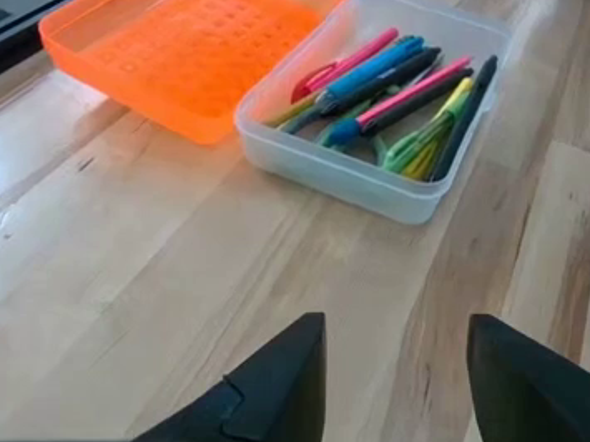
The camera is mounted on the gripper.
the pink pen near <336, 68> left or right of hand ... Left
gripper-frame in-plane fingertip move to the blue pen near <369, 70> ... 0.00 meters left / 0.04 meters up
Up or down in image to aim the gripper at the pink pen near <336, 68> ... Up
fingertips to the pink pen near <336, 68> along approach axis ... 0.32 meters
